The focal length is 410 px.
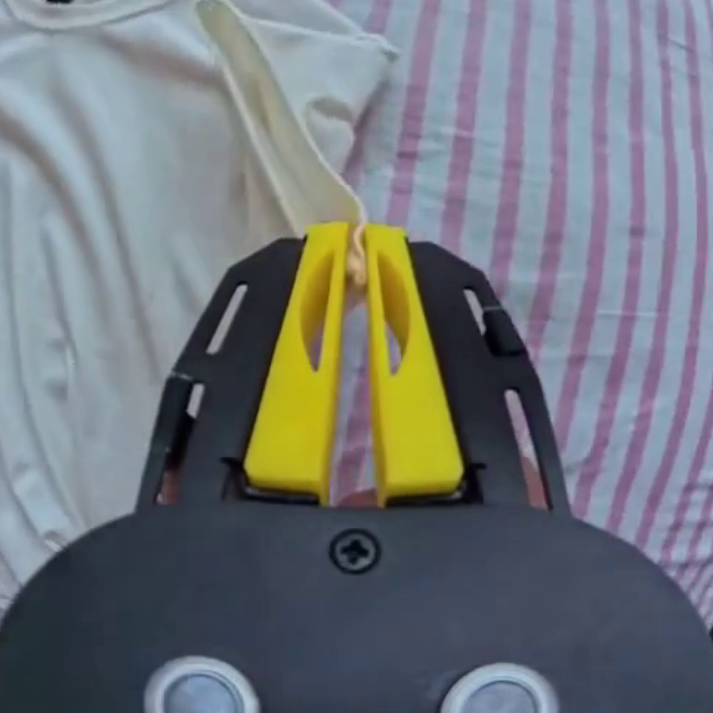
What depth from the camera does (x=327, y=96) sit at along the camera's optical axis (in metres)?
0.22

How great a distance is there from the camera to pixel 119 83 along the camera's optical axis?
0.22 m

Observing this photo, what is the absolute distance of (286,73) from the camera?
0.718ft

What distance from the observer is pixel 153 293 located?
0.832 ft

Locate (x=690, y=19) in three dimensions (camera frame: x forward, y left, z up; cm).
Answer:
(22.1, -32.9, 28.6)

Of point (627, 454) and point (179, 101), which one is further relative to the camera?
point (627, 454)

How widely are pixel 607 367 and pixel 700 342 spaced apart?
0.10 metres

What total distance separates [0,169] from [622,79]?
0.51 m

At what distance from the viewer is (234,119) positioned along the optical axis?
0.23m

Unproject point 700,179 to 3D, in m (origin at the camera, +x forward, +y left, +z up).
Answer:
(0.254, -0.294, 0.124)

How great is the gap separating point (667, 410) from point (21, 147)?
1.808 ft

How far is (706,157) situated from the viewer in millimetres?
250

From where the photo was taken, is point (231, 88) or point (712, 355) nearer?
point (231, 88)

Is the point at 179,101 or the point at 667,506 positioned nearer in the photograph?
the point at 179,101

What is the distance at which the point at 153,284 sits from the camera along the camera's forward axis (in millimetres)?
252

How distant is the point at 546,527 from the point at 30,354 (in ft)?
1.11

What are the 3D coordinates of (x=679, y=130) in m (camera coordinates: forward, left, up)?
(0.246, -0.276, 0.165)

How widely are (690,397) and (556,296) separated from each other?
16.1cm

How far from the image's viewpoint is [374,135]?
24.2cm

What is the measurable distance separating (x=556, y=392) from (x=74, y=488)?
36.6 cm

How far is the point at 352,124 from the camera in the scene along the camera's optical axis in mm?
234
